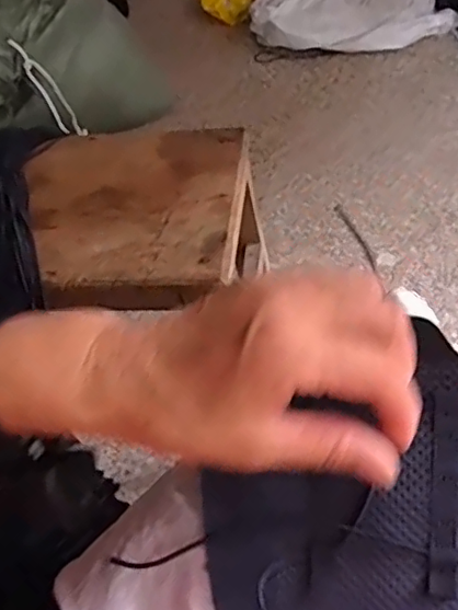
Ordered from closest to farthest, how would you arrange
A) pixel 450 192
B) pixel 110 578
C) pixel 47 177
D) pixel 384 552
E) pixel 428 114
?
1. pixel 384 552
2. pixel 110 578
3. pixel 47 177
4. pixel 450 192
5. pixel 428 114

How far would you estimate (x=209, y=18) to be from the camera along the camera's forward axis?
158.0cm

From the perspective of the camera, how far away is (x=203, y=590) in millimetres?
315

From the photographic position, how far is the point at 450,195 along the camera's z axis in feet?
3.733

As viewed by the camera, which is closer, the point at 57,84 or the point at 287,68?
the point at 57,84

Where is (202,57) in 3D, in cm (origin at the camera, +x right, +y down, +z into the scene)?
(-6.5, -59.9, 149.0)

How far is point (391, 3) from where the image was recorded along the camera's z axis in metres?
1.447

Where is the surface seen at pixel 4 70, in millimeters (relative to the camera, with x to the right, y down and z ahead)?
(-378, -398, 1070)

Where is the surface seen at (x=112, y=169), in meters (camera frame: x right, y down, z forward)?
(-0.125, -0.146, 0.674)

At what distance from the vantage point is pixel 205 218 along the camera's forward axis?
0.605 meters

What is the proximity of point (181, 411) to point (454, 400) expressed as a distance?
139 mm

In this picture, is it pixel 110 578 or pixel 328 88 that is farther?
pixel 328 88

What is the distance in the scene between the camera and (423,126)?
49.27 inches

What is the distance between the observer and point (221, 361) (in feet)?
0.764

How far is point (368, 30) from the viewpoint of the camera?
4.661ft

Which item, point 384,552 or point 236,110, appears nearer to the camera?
point 384,552

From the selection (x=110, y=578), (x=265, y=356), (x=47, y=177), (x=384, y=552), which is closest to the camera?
(x=265, y=356)

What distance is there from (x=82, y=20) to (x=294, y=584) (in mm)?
1119

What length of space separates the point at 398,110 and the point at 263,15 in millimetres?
402

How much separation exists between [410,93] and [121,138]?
85.0cm

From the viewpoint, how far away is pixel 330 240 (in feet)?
3.687

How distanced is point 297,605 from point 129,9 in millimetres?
1673

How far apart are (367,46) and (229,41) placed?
1.142 feet
